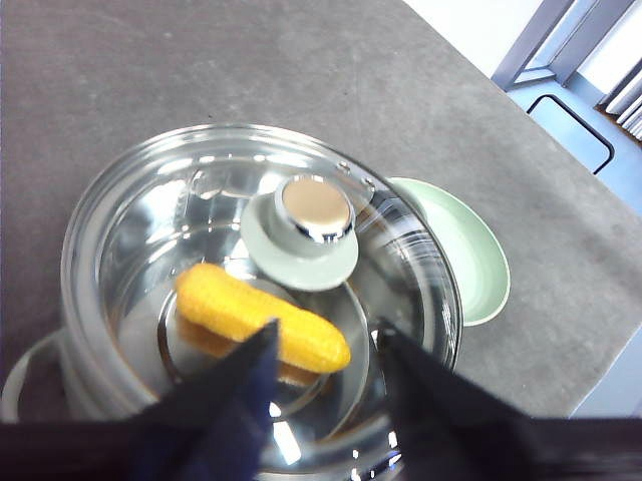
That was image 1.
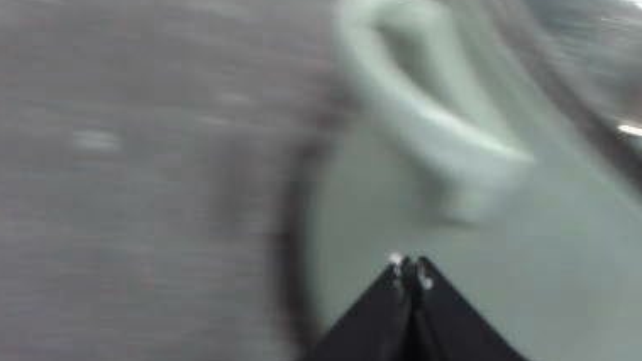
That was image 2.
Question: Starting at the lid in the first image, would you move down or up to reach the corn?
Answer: down

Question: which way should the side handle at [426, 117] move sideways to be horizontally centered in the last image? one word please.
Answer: left

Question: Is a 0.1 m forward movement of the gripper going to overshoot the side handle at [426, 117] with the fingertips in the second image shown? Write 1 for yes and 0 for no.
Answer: 1

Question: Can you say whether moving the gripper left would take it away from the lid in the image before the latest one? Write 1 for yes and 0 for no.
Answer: 0

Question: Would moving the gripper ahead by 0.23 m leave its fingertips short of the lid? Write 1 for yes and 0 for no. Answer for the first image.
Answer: 0

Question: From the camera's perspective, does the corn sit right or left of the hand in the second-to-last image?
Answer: left

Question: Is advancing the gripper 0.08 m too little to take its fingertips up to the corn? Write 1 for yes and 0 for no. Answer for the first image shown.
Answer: 1

